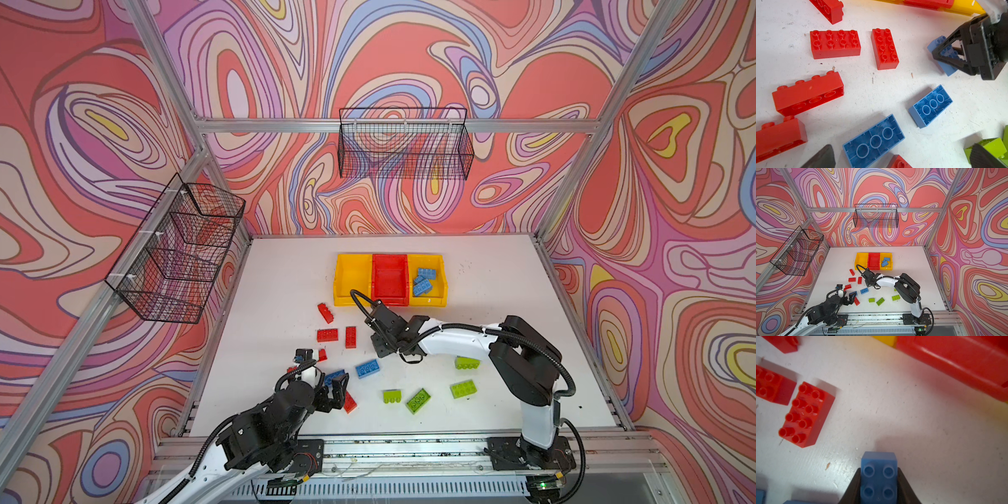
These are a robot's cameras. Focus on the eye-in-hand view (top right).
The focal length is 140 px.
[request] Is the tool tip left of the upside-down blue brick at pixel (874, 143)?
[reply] No
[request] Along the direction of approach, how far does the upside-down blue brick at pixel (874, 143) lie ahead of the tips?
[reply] 0.052 metres
